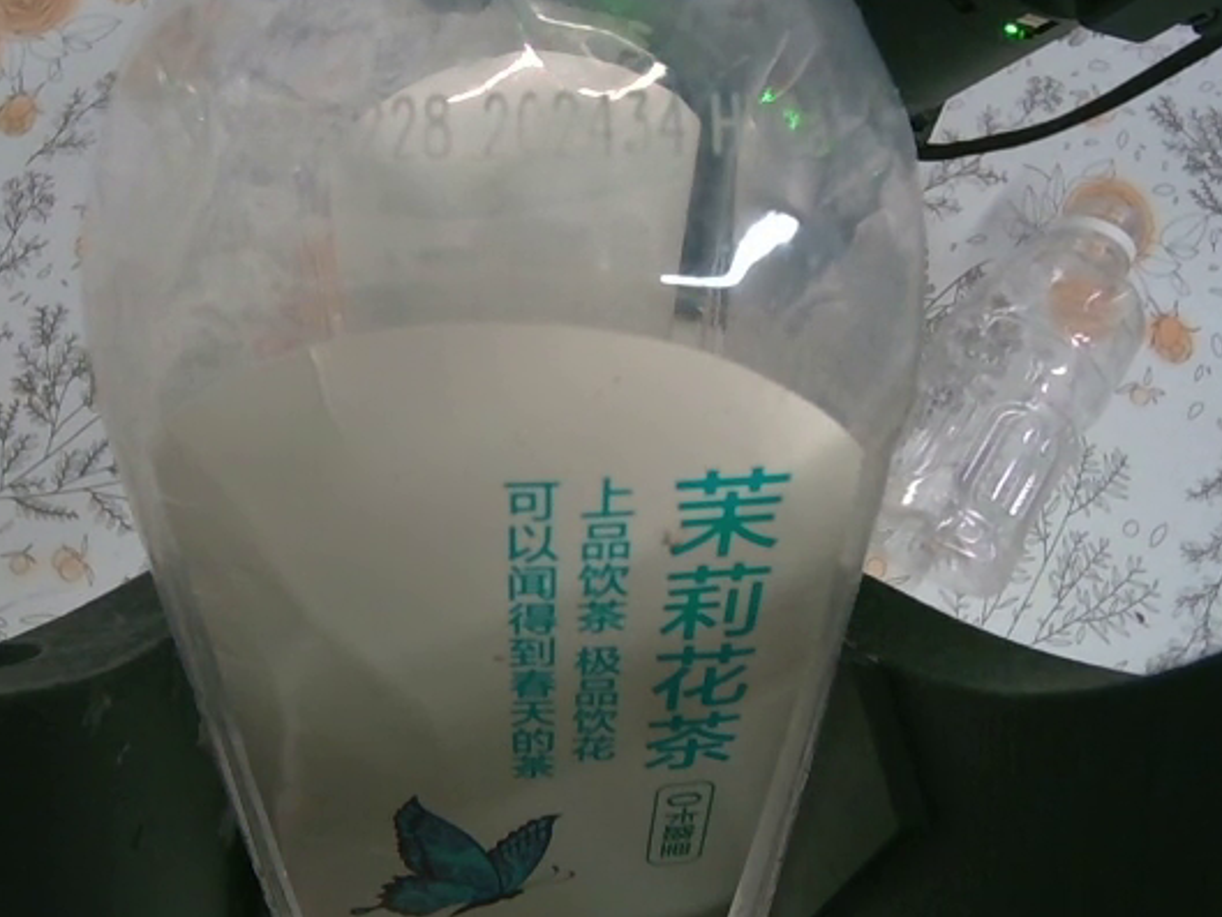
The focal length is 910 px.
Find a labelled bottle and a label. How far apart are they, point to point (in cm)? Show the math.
Labelled bottle: at (1029, 359), depth ≈ 37.5 cm
Label: at (509, 573), depth ≈ 6.6 cm
Offset across the image ≈ 21.8 cm
Depth offset = 37.5 − 6.6 = 30.9 cm
Total distance = √(offset across the image² + depth offset²) = √(21.8² + 30.9²) = 37.8 cm
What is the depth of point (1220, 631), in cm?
35.3
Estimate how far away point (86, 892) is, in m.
0.066
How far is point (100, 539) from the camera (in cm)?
35.3
